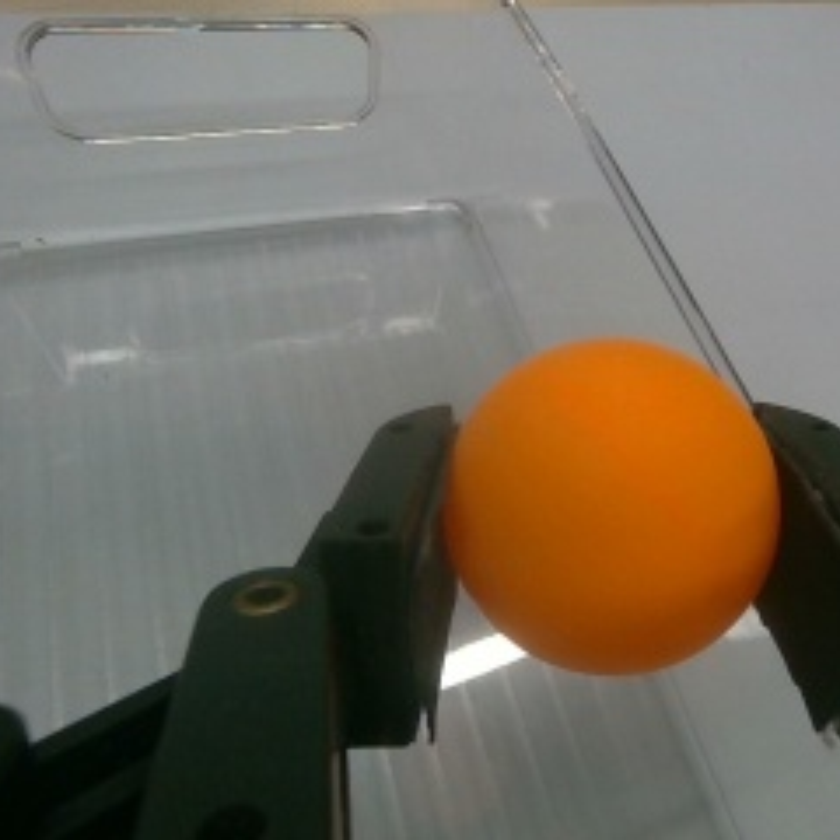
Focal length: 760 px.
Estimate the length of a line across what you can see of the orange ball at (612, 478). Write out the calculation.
Physical size ≈ 3.5 cm
Opposite edges: (612, 341), (612, 673)
Size in pixels = 673 - 341 = 332 px
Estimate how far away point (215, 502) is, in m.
0.194
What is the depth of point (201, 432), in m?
0.203
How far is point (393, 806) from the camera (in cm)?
16.6
